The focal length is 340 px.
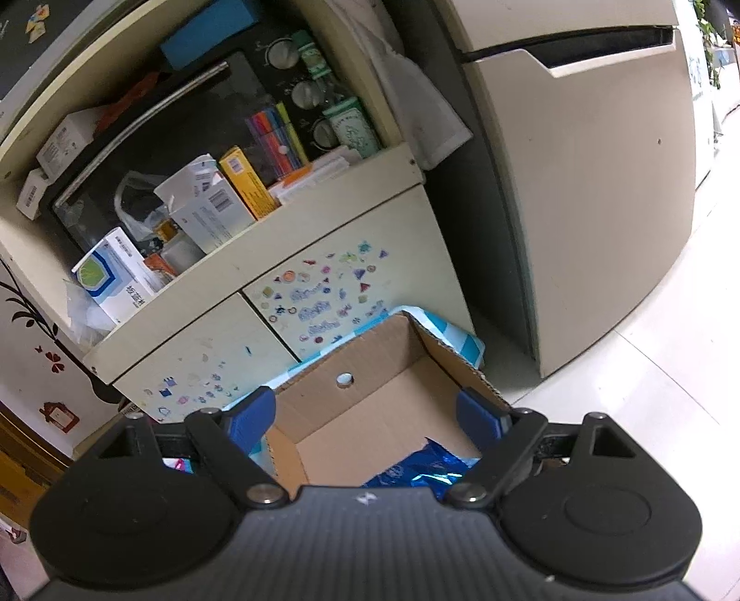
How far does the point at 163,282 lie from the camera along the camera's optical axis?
392mm

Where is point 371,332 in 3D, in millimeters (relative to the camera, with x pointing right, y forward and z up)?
(3, 356, -18)

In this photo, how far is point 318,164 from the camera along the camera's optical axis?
39.1 centimetres

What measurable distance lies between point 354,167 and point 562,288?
0.341 m

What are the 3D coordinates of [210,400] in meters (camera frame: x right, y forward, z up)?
(-0.240, 0.477, -0.129)

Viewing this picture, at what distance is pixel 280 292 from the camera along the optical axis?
42.6 centimetres

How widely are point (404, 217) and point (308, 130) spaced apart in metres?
0.176

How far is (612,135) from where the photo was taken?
1.104 ft

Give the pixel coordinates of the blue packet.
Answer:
(416, 467)

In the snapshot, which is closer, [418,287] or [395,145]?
[395,145]

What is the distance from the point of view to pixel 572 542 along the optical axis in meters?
0.039

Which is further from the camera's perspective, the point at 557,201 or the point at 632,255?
the point at 632,255

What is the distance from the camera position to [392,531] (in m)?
0.047

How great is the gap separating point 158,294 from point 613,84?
0.654m

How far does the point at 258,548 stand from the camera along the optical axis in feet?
0.137

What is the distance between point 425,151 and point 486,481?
1.444 feet

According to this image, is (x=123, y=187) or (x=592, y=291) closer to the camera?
(x=123, y=187)

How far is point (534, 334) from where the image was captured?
1.694ft
